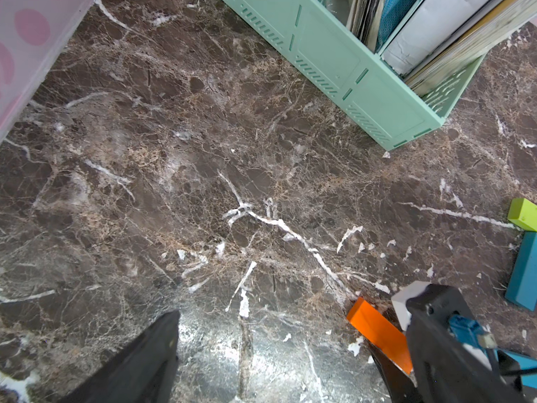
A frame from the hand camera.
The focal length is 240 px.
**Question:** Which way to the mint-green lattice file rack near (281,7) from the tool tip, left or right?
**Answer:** left

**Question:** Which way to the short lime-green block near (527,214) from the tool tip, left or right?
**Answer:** right

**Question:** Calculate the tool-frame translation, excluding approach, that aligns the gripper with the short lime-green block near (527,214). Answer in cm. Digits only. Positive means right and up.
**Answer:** (30.6, -7.8)

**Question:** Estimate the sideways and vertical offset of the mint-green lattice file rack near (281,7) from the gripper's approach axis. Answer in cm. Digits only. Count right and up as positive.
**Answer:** (-1.1, 13.2)

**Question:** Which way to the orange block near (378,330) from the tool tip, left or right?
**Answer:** right

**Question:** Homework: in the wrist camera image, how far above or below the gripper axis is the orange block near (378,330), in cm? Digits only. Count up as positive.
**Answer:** -15.5

